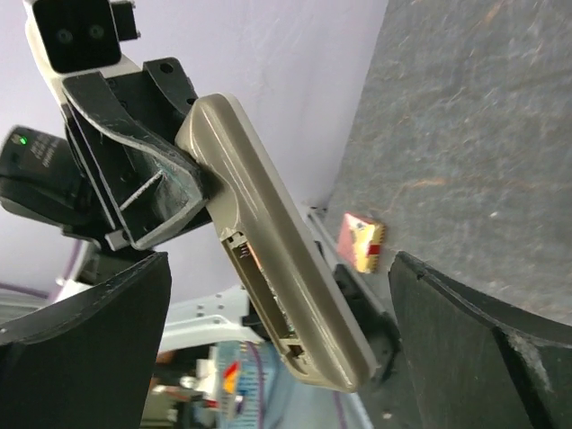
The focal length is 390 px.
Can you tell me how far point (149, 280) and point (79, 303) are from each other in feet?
0.102

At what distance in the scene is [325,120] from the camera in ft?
2.393

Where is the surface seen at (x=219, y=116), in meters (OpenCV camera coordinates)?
(-0.025, -0.038, 0.150)

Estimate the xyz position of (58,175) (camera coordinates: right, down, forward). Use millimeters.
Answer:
(-160, -27, 272)

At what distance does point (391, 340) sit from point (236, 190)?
0.347 m

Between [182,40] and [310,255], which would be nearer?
[310,255]

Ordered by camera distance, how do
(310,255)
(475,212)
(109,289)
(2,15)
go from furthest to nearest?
(2,15)
(475,212)
(310,255)
(109,289)

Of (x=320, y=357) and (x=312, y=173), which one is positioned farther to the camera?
(x=312, y=173)

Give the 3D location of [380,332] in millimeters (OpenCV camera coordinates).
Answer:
(110, 137, 450)

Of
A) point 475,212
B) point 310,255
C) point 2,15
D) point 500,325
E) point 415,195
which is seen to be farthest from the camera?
point 2,15

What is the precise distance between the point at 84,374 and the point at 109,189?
141 mm

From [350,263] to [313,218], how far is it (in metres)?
0.216

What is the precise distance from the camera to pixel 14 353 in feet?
0.204

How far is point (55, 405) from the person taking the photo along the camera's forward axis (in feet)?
0.241

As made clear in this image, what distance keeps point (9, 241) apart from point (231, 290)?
1.594 feet

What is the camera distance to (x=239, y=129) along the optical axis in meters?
0.151

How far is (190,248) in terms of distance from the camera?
771mm

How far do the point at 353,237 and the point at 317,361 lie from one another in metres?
0.394

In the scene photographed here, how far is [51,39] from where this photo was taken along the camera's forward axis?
215mm

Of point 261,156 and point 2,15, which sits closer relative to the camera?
point 261,156

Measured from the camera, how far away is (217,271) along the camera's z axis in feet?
2.624

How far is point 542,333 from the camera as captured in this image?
0.237ft

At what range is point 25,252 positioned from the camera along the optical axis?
71.3 cm
